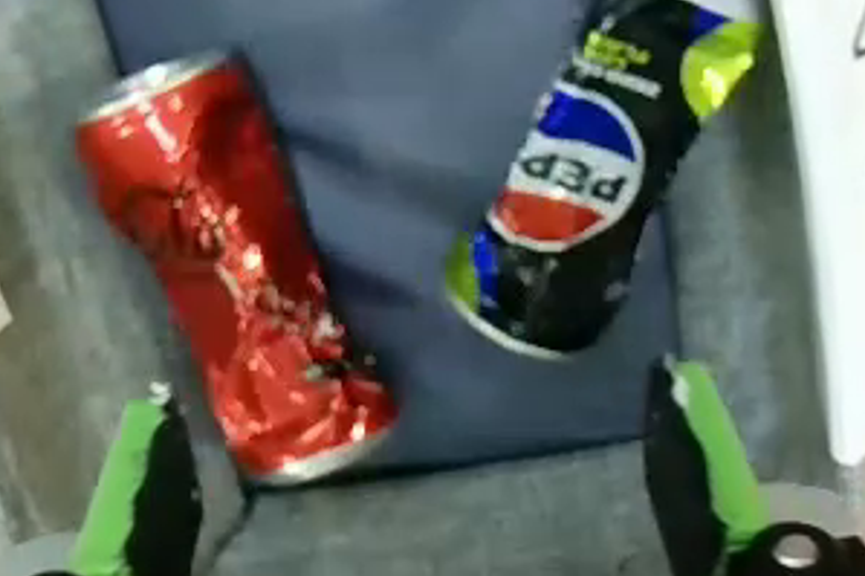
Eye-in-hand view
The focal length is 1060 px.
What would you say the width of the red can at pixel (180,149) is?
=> 1.8 in.
